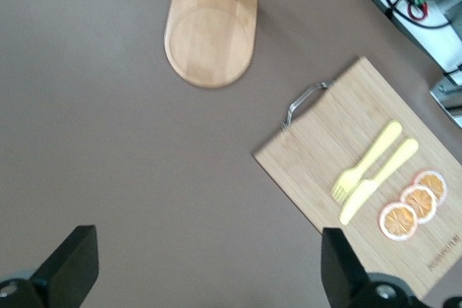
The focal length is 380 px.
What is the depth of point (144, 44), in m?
0.593
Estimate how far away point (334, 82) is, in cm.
59.8
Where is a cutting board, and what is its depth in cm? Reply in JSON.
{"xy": [324, 142], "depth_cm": 58.5}
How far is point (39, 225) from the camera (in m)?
0.545
